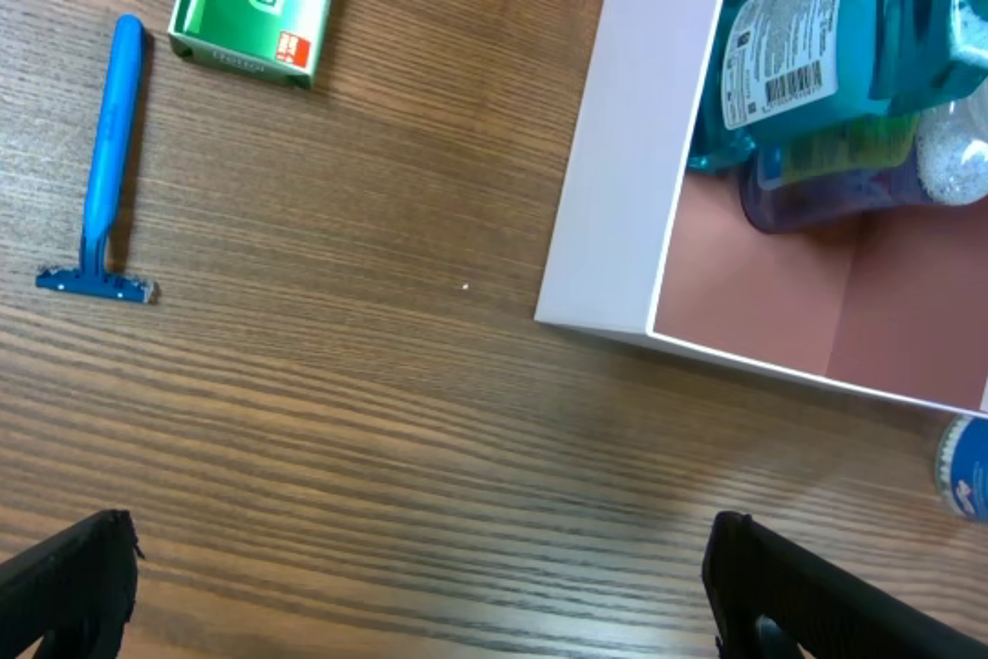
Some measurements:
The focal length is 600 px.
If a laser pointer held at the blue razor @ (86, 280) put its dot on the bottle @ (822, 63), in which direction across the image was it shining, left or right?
right

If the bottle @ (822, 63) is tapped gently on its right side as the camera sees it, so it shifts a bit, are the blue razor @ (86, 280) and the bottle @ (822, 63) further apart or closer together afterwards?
closer together

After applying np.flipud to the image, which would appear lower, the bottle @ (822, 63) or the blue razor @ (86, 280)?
the bottle

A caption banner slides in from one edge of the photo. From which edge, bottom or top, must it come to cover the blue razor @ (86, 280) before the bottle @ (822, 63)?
bottom

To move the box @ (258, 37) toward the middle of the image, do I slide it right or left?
right

